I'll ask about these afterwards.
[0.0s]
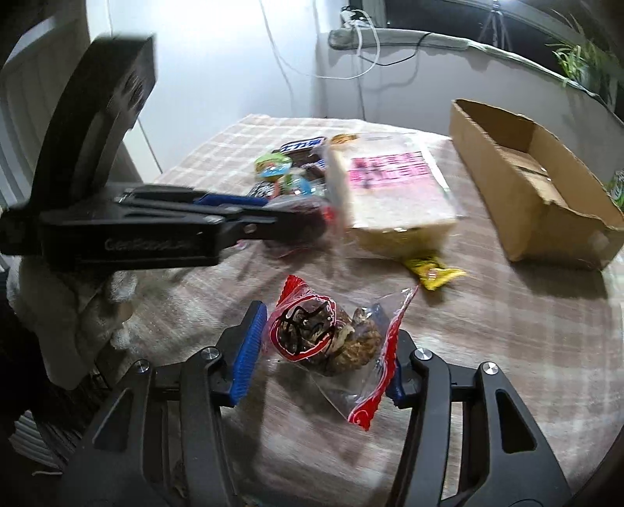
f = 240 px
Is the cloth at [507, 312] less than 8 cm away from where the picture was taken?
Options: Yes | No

No

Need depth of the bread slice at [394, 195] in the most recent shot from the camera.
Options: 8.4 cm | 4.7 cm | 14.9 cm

14.9 cm

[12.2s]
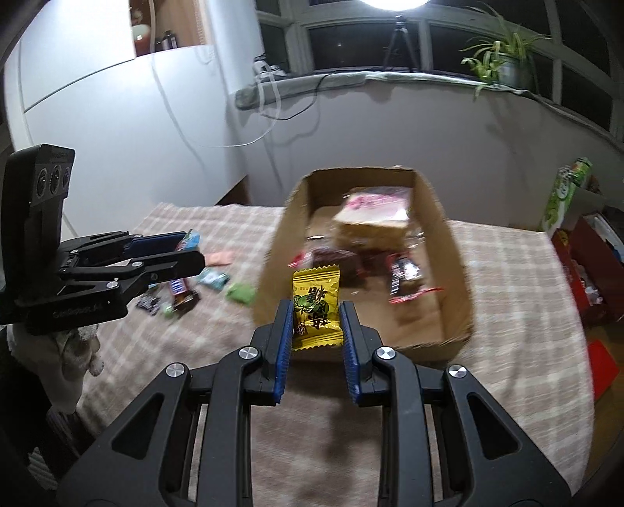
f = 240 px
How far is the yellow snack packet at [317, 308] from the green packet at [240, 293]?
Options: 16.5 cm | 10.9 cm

16.5 cm

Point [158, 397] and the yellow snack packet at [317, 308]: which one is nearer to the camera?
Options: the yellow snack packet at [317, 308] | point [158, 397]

point [158, 397]

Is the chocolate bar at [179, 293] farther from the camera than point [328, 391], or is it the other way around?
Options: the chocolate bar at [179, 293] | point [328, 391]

the chocolate bar at [179, 293]

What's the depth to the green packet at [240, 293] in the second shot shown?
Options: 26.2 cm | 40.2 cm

26.2 cm

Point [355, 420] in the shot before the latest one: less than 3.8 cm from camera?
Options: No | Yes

No

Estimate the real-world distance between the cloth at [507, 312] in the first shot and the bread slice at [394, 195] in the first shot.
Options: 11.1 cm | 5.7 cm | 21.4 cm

11.1 cm

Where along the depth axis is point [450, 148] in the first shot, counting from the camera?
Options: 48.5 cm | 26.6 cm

26.6 cm

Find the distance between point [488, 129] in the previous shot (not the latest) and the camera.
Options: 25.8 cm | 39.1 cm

25.8 cm

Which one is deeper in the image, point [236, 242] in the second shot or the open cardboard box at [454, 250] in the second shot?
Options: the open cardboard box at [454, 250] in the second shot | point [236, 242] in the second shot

point [236, 242] in the second shot

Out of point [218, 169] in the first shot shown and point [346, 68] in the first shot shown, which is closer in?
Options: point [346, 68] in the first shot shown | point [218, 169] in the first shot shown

point [218, 169] in the first shot shown

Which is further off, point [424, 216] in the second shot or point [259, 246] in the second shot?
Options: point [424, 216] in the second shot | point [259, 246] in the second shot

point [259, 246] in the second shot

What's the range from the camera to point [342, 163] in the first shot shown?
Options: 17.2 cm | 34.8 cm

17.2 cm

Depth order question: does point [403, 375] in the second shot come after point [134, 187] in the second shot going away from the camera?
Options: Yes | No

No

